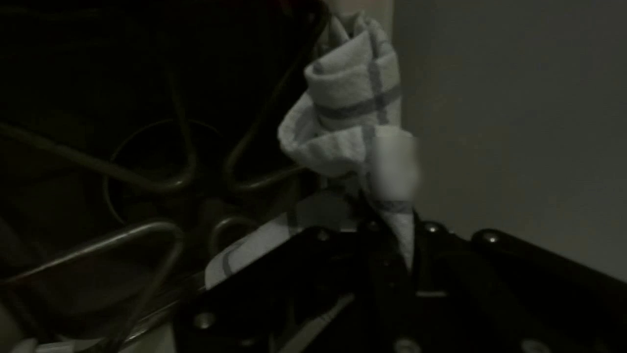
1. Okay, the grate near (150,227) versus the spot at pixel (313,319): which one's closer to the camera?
spot at pixel (313,319)
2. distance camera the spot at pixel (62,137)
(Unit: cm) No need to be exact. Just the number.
19
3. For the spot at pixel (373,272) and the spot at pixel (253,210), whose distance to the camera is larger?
spot at pixel (253,210)
